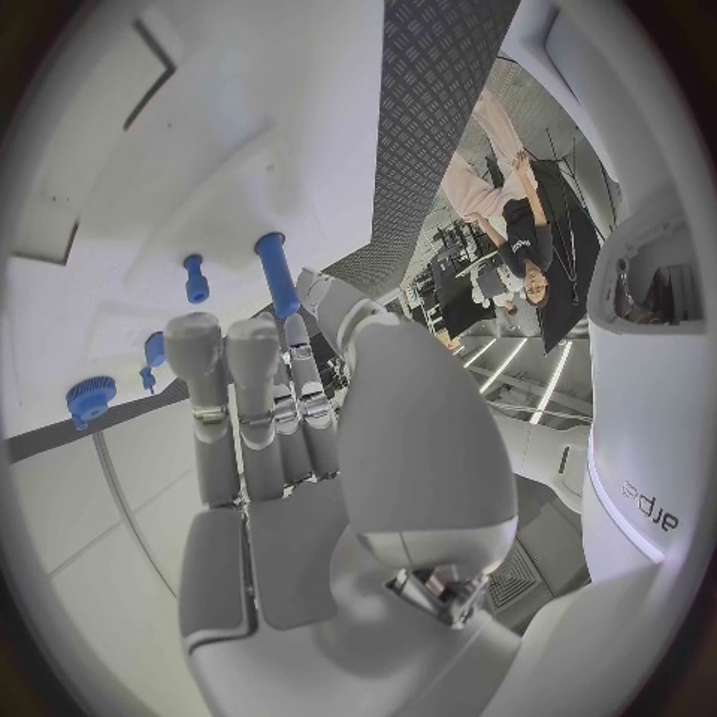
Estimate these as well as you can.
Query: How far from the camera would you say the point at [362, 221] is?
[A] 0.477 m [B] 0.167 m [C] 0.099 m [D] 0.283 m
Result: B
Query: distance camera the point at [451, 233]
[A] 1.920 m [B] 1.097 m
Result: A
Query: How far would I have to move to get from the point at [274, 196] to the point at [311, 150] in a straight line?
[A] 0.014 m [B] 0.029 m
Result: B
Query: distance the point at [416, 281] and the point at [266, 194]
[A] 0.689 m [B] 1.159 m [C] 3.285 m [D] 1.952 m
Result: C
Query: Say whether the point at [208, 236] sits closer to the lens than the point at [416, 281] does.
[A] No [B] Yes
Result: B
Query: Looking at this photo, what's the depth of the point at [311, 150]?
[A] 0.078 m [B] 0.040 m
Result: A
